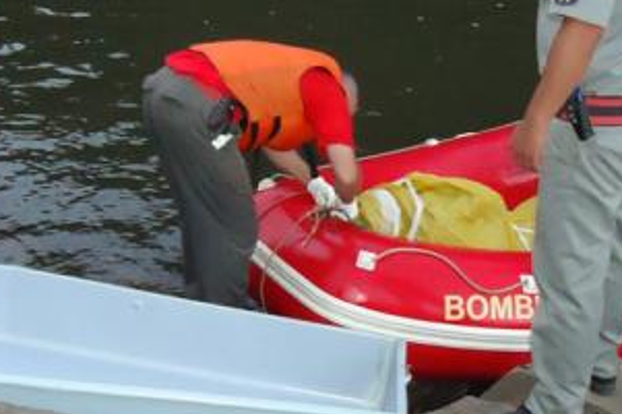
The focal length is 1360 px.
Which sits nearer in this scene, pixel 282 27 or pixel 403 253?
pixel 403 253

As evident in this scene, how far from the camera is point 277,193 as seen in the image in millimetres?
5849

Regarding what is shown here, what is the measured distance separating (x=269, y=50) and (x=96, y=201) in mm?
2587

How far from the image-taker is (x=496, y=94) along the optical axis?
28.9 feet

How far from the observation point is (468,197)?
586 centimetres

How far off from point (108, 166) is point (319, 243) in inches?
95.1

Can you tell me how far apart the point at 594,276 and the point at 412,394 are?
193cm

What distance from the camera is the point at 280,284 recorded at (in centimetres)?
558

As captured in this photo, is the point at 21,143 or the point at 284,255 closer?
the point at 284,255

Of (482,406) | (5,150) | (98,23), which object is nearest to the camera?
(482,406)

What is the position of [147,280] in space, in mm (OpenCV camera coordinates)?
(-766, 346, 6477)

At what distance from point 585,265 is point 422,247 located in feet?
5.44

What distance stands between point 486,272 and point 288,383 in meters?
0.94

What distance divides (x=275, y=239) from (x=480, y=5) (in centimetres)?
518

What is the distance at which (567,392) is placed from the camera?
160 inches

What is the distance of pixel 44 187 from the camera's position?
737 cm

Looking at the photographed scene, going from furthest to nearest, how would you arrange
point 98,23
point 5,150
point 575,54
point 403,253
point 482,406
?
1. point 98,23
2. point 5,150
3. point 403,253
4. point 482,406
5. point 575,54

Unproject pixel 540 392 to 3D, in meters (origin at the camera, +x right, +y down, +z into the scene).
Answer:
(0.70, 0.56, 4.12)

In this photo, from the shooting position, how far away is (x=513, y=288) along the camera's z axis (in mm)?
5403

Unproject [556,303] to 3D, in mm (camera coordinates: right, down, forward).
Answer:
(708, 277, 3887)

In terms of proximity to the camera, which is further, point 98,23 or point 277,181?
point 98,23

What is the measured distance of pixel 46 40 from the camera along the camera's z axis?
30.9ft

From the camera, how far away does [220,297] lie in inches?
207
